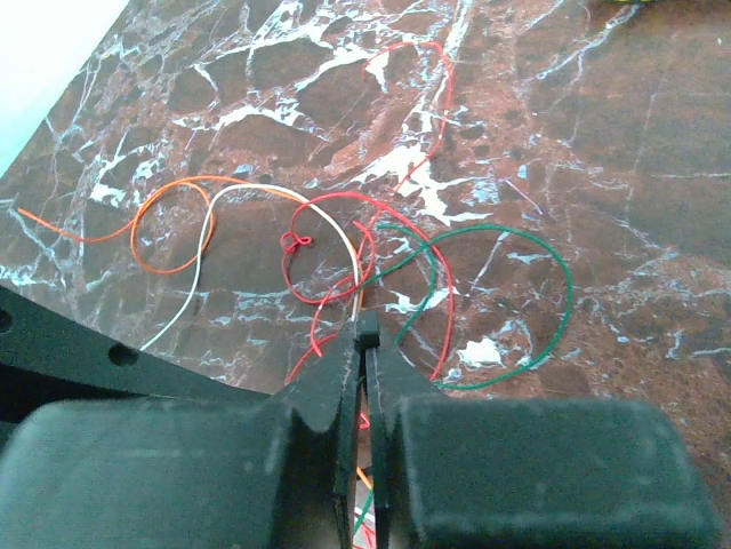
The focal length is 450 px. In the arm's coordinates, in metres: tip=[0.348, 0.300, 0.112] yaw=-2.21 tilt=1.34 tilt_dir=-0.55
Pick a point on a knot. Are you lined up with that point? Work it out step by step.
Knot: at (290, 240)
Where the gripper would land if lowered straight down: (432, 388)
Offset right in the image ≈ -0.090 m
Offset up in the image ≈ 0.106 m
Image right, in the arm's axes = (cos(yaw), sin(yaw)) = (cos(-2.21), sin(-2.21)) = (-0.597, -0.803)
Image up, in the arm's axes = (-sin(yaw), cos(yaw)) = (0.803, -0.597)
Move = offset right × image right + offset up × image up = -0.090 × (-0.597, -0.803) + 0.106 × (0.803, -0.597) = (0.139, 0.009) m
New position = tip + move = (0.348, 0.300) + (0.139, 0.009) = (0.487, 0.309) m
Distance to move = √(0.139² + 0.009²) = 0.139 m
Lined up (within 0.02 m)? 0.139 ≥ 0.02, so no
